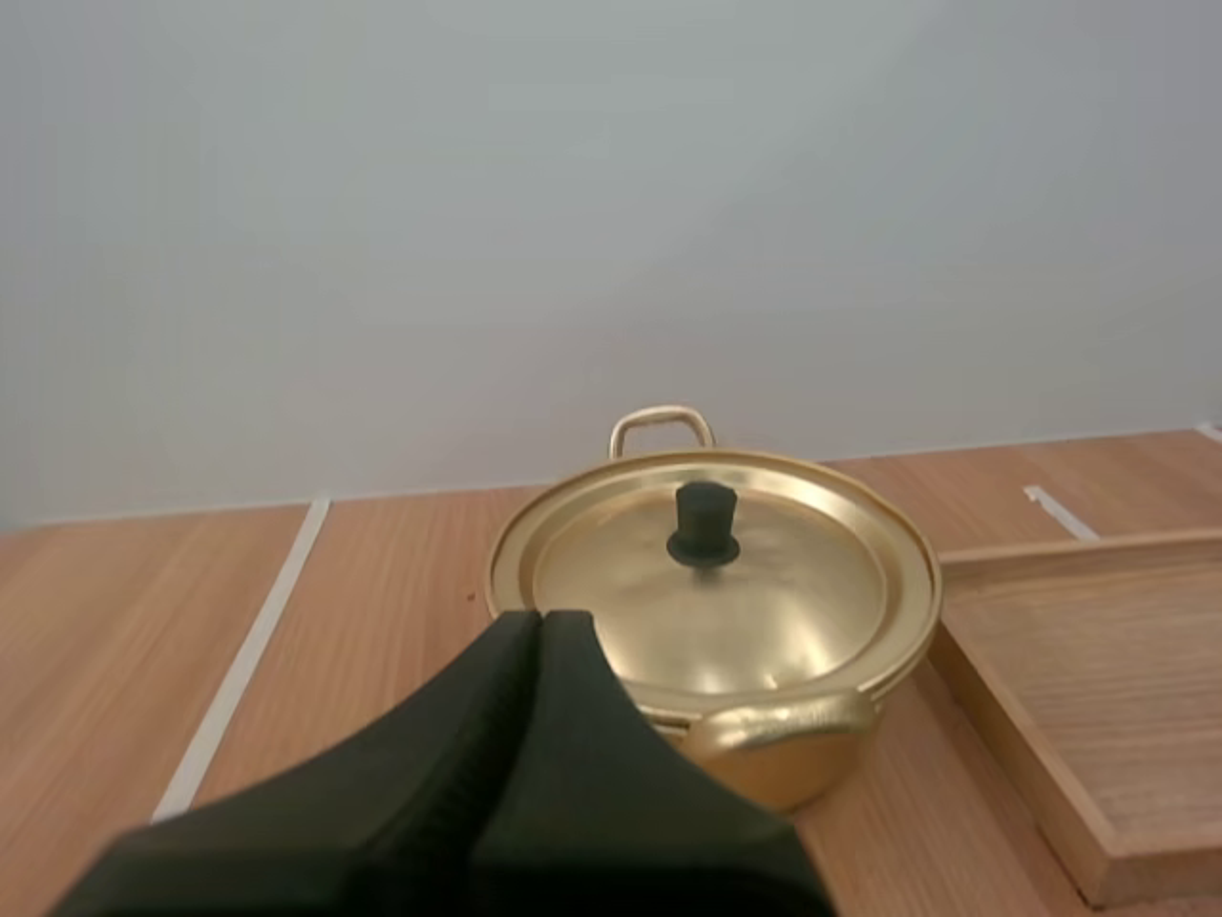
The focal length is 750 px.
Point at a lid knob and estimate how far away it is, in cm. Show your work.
Position in the image: (701, 543)
Opposite edges: (702, 482), (702, 566)
Apparent size = 566 - 482 = 84 px
True size ~ 3.1 cm
Distance = focal length * true size / apparent size = 750 * 3.1 / 84 = 27.7 cm
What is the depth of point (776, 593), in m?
0.27
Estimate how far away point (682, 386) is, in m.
0.48
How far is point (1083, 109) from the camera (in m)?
0.42
